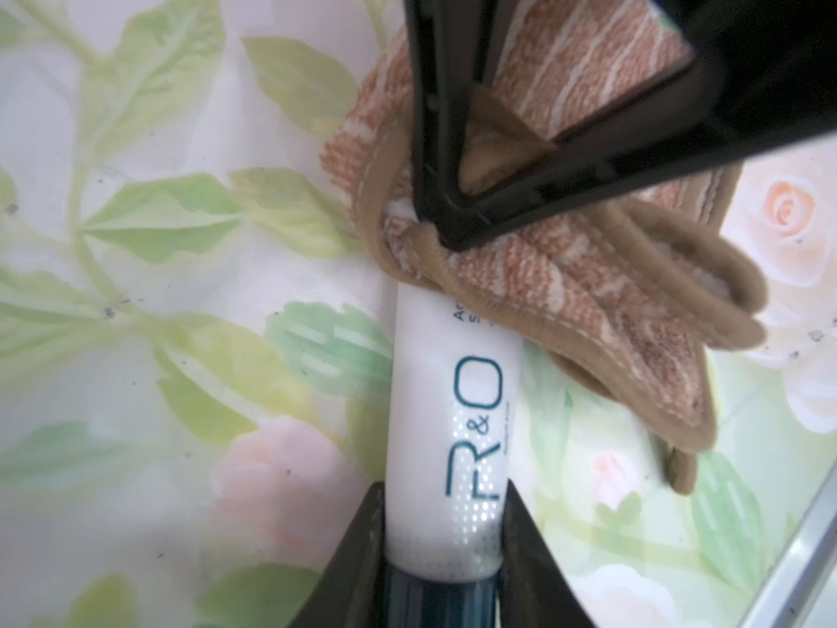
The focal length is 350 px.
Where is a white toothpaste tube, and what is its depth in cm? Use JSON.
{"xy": [456, 362], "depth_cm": 8.8}
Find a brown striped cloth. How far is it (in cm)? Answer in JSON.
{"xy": [620, 282], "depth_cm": 7.8}
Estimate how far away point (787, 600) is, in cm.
12.0
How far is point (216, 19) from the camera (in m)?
0.10
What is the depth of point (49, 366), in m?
0.08
